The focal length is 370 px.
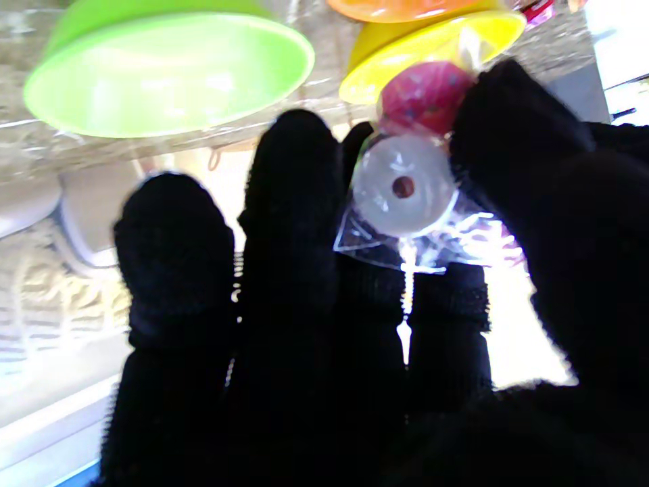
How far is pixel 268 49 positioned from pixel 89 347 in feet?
1.299

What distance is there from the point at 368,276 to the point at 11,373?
0.467 meters

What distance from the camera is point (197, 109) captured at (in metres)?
0.260

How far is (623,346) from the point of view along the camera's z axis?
0.051 meters

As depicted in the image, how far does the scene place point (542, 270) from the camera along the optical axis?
0.061m

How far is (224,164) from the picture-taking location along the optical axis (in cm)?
55.9

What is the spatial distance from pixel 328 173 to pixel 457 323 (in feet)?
0.199

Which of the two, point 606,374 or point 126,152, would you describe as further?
point 126,152

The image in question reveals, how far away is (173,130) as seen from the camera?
0.865 ft

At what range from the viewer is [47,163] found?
39.9 cm

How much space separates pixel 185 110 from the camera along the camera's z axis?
10.07 inches

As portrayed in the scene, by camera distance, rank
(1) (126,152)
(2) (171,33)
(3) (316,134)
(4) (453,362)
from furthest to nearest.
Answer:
(1) (126,152) → (2) (171,33) → (4) (453,362) → (3) (316,134)

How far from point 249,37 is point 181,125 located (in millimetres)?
88

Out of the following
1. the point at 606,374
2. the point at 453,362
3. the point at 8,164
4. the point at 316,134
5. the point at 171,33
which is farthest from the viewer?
the point at 8,164

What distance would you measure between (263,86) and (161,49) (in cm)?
6.4

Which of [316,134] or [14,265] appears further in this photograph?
[14,265]

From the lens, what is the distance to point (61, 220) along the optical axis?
0.458 meters

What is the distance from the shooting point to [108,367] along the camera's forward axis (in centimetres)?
43.3

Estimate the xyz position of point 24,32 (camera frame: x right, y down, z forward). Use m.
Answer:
(-0.158, -0.111, 0.196)

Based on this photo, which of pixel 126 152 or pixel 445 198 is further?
pixel 126 152

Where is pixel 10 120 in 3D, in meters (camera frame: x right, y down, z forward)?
(-0.237, -0.093, 0.284)

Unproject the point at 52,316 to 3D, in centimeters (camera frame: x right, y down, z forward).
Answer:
(-30.4, 8.2, 42.3)

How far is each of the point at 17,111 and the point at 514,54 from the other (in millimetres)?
526
